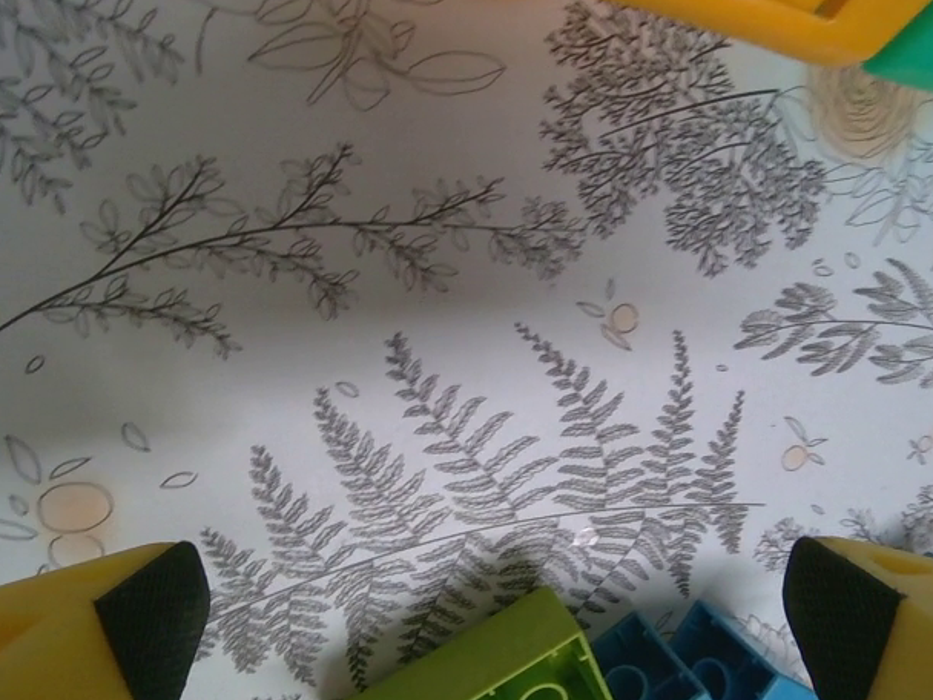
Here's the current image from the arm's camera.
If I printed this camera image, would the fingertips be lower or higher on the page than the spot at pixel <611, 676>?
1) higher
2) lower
1
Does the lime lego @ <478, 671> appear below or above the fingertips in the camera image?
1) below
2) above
1
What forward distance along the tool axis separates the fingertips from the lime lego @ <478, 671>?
21 mm
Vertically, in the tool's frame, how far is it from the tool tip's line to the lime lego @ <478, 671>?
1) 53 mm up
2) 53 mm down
2
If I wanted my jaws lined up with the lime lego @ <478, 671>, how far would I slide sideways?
3 mm left
